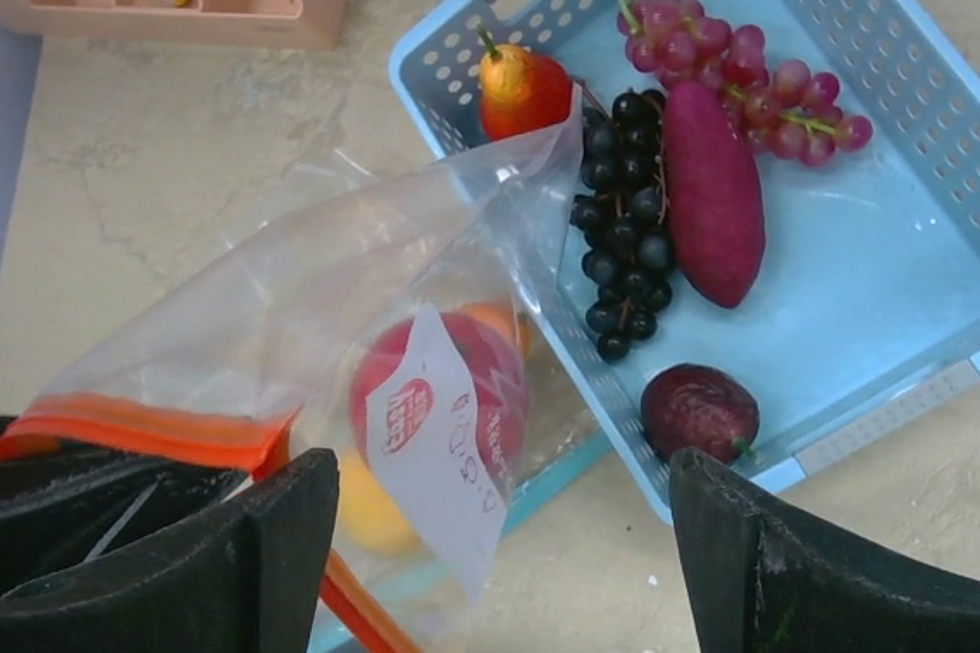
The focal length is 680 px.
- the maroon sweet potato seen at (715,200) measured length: 11 cm
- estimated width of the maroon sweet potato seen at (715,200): 5 cm
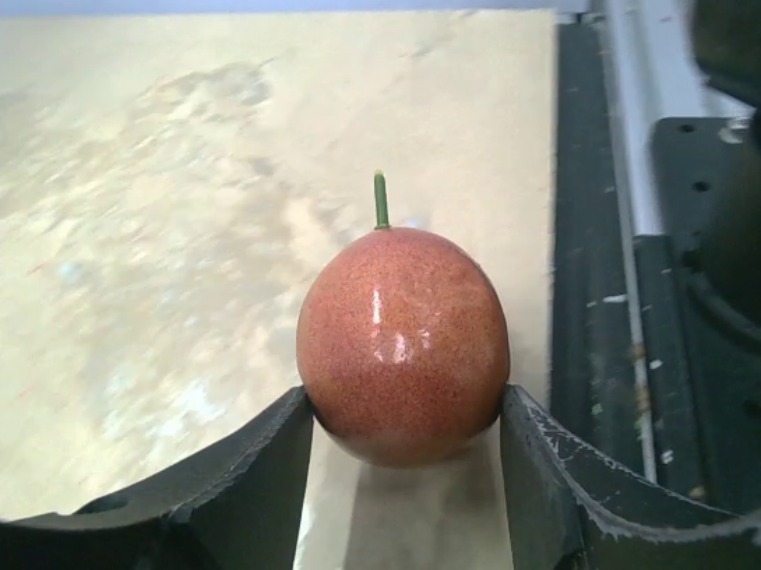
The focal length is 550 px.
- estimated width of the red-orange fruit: 5 cm
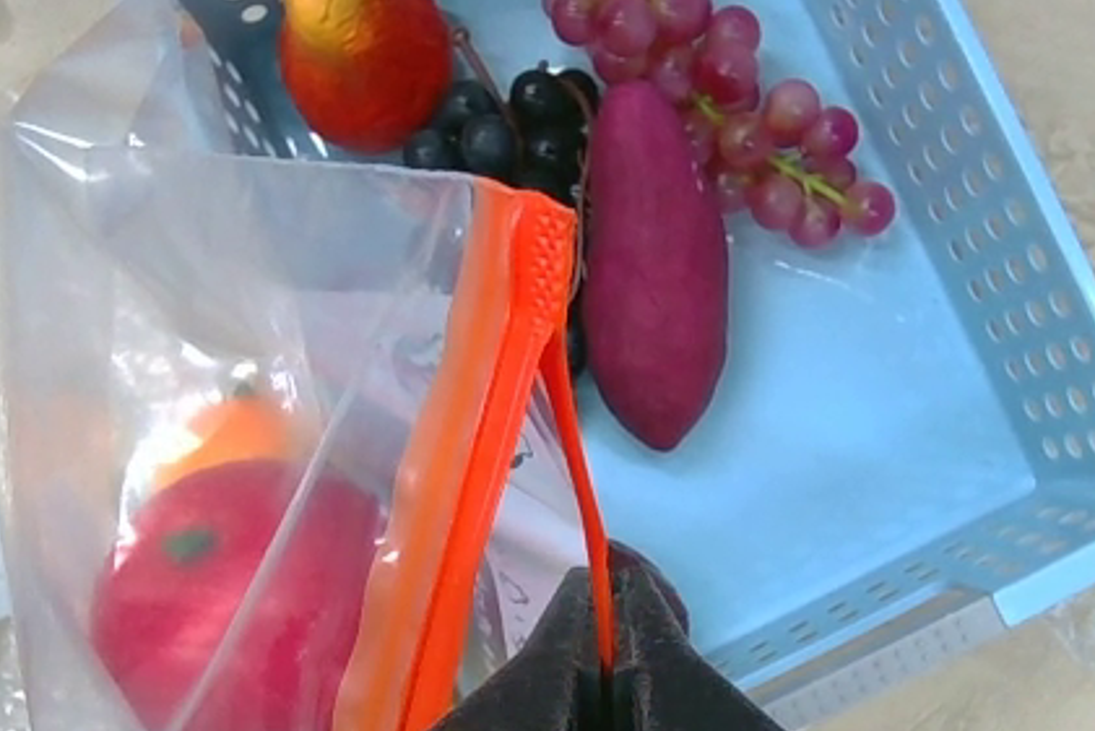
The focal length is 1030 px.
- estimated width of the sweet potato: 4 cm
